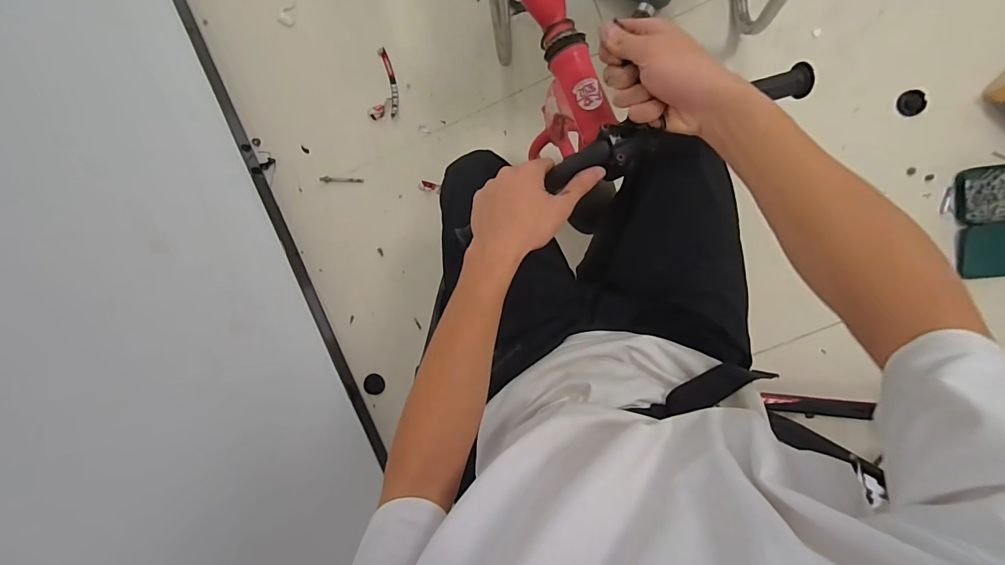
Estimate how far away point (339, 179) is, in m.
1.06
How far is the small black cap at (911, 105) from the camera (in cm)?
92.8
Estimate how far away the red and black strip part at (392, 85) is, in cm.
104.4
